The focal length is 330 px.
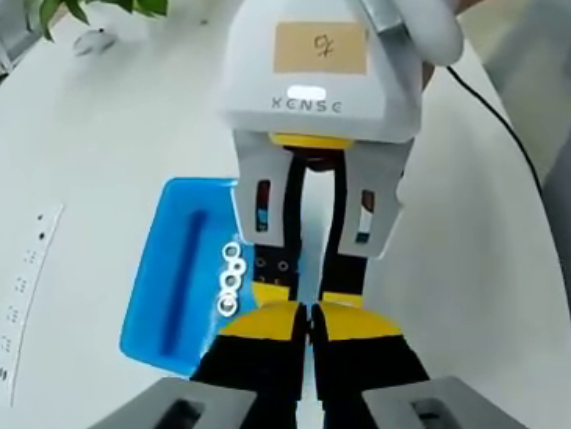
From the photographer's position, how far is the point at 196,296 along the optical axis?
29.0 cm

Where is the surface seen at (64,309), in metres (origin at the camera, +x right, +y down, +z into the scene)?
(-0.242, 0.116, 0.298)

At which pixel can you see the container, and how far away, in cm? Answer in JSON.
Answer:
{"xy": [172, 281], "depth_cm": 29.3}

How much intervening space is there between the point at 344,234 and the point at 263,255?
44 mm

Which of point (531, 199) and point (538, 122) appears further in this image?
point (538, 122)

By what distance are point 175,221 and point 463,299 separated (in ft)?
0.88

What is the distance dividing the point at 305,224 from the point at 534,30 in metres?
0.39

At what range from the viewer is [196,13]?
1.947ft

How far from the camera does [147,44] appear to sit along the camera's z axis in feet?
1.82

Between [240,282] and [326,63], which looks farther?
[240,282]

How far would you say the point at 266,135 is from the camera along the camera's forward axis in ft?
0.49

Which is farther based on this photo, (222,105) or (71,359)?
(71,359)

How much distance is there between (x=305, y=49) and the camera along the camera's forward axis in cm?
8.1

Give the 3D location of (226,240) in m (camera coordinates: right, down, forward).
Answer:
(-0.057, 0.026, 0.315)

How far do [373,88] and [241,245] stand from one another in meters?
0.24

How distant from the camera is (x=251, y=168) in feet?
0.53

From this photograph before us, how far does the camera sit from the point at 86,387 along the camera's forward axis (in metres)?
0.25

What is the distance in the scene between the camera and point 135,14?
51.6 cm
